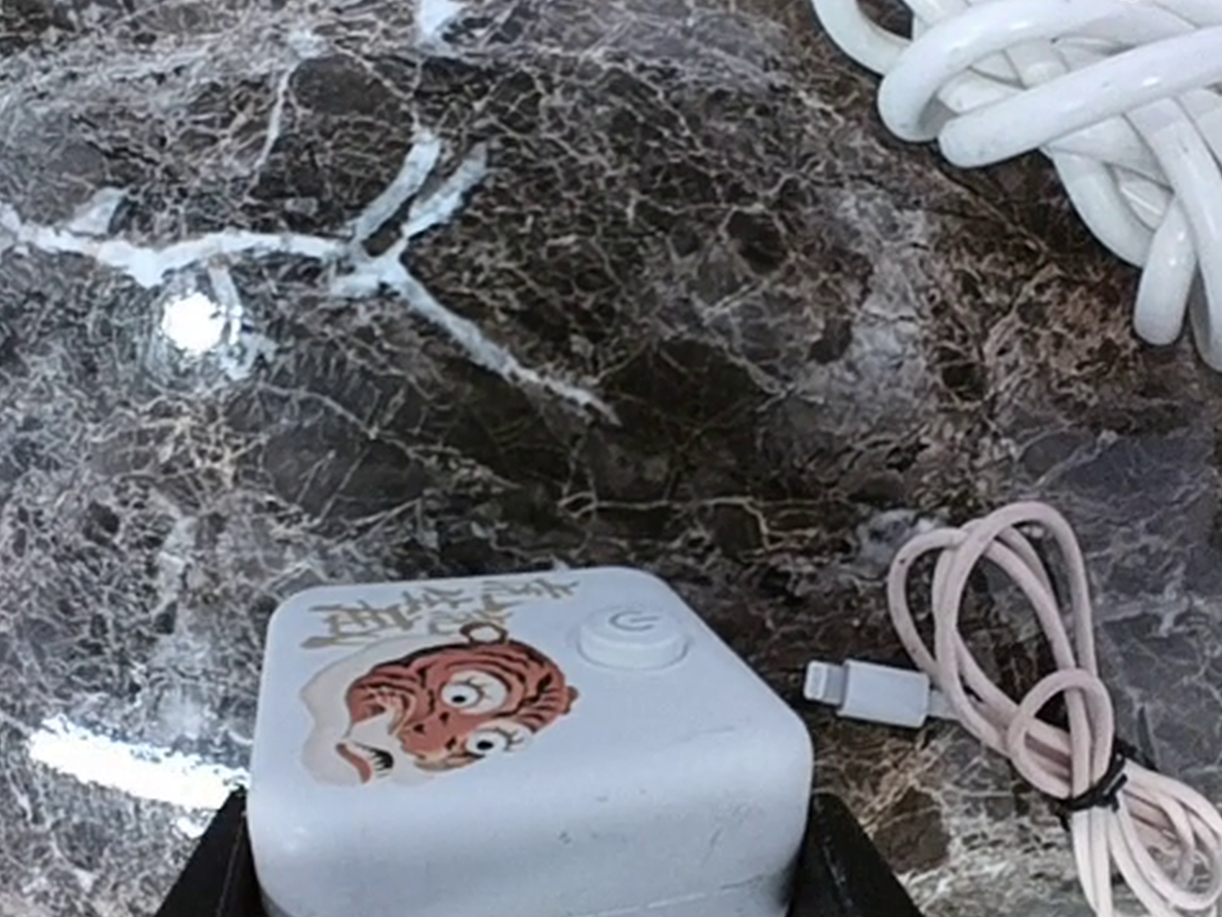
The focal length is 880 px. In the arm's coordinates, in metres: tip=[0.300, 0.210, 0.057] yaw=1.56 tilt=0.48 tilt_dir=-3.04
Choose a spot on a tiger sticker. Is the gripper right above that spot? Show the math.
Tiger sticker: pixel (412, 707)
Going straight down, the gripper lands at: (577, 847)
Error right in the image: about -0.014 m
Error up in the image: about 0.022 m
Image right, in the arm's axes = (cos(yaw), sin(yaw)) = (cos(1.56), sin(1.56)) = (0.011, 1.000)
Image up, in the arm's axes = (-sin(yaw), cos(yaw)) = (-1.000, 0.011)
Move = error right * image right + error up * image up = -0.014 * (0.011, 1.000) + 0.022 * (-1.000, 0.011) = (-0.022, -0.014) m
Target = tip + move = (0.300, 0.210) + (-0.022, -0.014) = (0.278, 0.196) m
Length of the move = sqrt((-0.022)^2 + (-0.014)^2) = 0.026 m
Lined up (within 0.02 m)? 0.026 >= 0.02, so no
